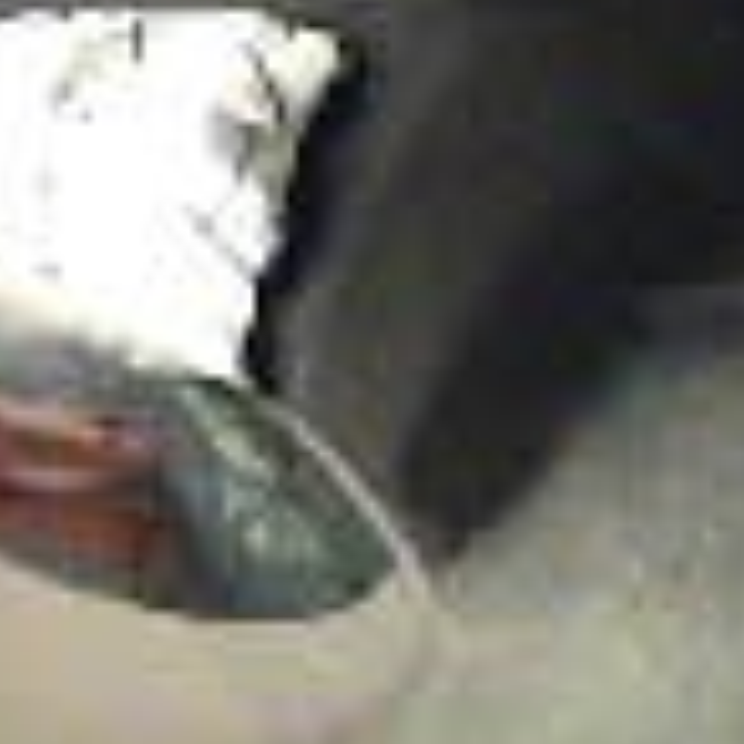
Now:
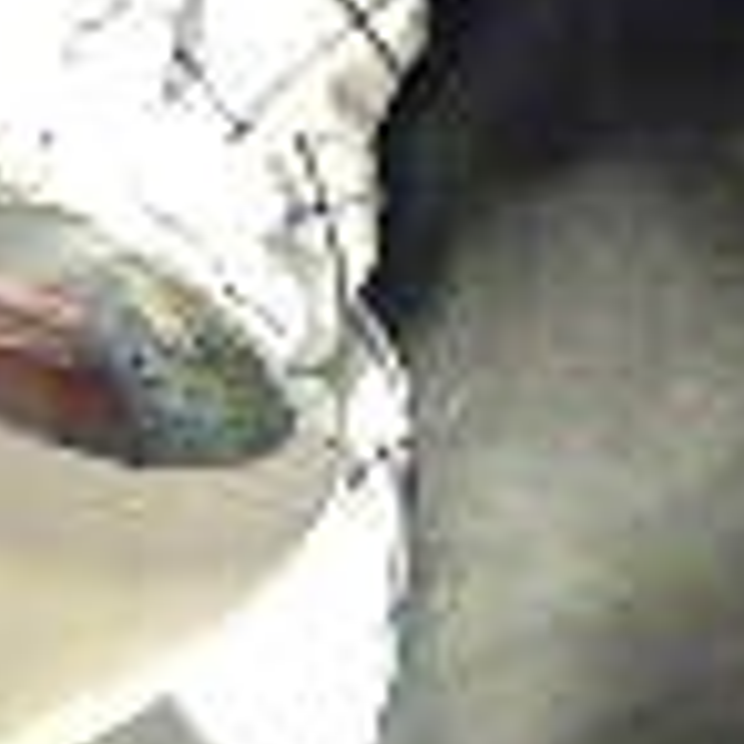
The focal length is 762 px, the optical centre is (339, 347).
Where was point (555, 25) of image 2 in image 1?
[429, 197]
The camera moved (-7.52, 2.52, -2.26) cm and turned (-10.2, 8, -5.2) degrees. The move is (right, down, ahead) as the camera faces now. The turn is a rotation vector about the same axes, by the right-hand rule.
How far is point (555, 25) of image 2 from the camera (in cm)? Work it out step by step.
In image 1: (429, 197)
Lens distortion: too large to triangulate
Depth ≈ 25.6 cm
